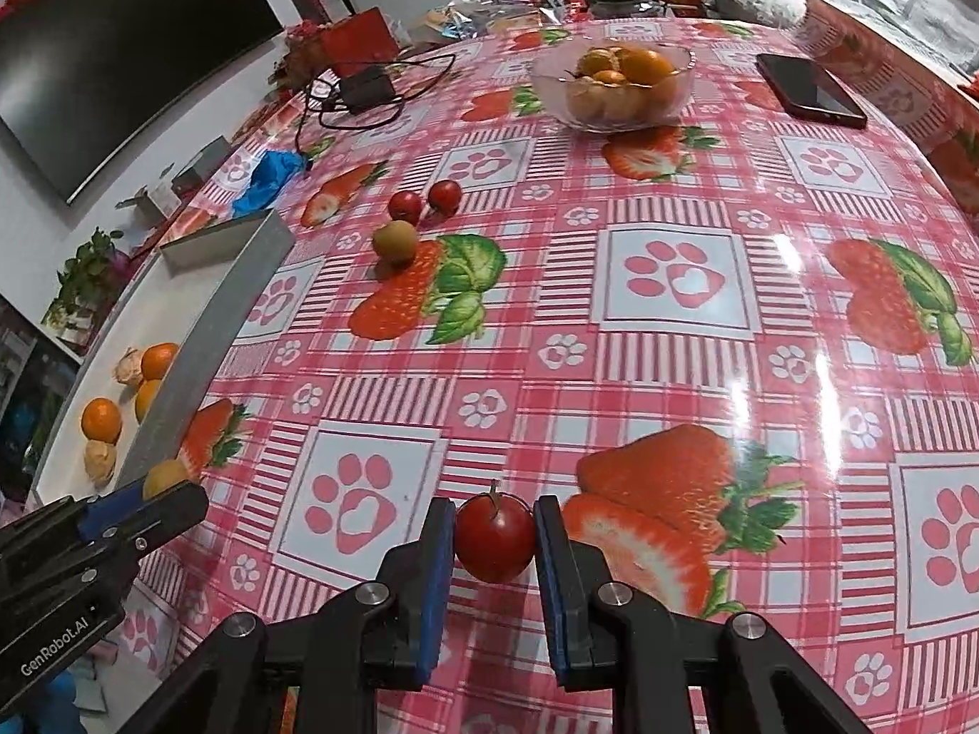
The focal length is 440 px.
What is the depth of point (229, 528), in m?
0.183
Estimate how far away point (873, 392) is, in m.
0.129
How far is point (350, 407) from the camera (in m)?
0.199
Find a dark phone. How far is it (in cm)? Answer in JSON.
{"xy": [810, 90], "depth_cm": 23.6}
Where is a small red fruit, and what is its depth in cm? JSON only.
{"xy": [493, 537], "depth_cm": 10.4}
